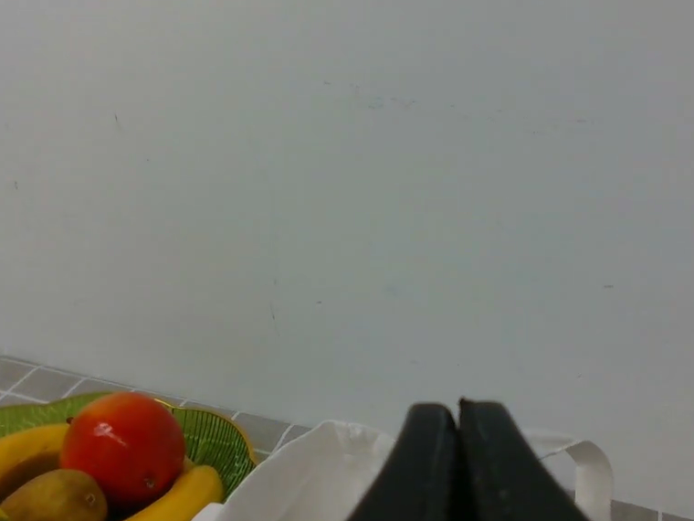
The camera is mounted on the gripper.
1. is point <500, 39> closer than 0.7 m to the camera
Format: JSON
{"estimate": true}
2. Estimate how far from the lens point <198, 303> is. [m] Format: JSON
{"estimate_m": 0.672}
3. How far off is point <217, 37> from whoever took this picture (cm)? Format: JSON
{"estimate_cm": 56.0}
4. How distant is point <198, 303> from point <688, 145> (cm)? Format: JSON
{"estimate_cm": 38.8}
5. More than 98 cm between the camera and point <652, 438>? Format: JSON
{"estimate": false}
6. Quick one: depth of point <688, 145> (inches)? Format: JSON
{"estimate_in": 18.7}
